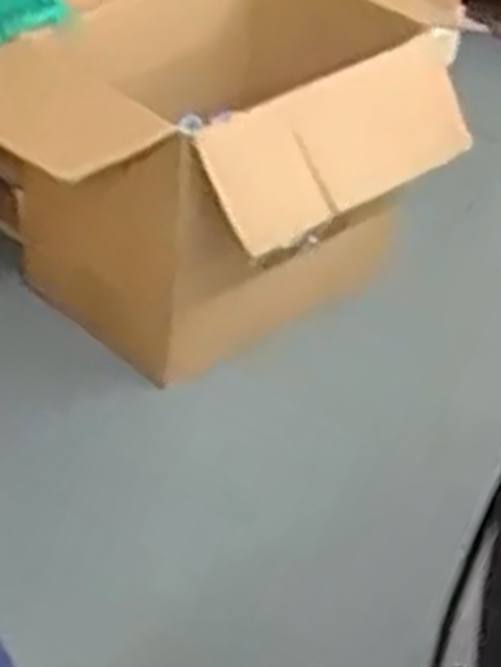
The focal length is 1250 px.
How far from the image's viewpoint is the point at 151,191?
1654 millimetres

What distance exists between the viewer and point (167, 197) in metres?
1.64

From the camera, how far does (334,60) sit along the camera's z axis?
5.990ft

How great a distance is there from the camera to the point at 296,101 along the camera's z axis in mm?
1669

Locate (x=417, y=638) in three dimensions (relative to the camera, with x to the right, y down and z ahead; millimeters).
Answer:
(233, 427, 1775)

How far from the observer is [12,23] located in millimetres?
1648

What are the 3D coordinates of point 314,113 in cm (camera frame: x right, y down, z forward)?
(8.1, -28.6, 166.8)

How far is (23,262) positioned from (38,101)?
42.0 cm

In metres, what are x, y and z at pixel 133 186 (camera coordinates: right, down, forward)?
(-0.156, -0.195, 1.665)

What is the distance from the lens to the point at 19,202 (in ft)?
6.14

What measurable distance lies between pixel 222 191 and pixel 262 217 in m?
0.06

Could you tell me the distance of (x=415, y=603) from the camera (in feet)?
5.82

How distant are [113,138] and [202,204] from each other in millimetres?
169

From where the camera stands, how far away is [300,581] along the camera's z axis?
1.85 meters

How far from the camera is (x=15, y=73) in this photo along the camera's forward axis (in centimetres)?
160.2
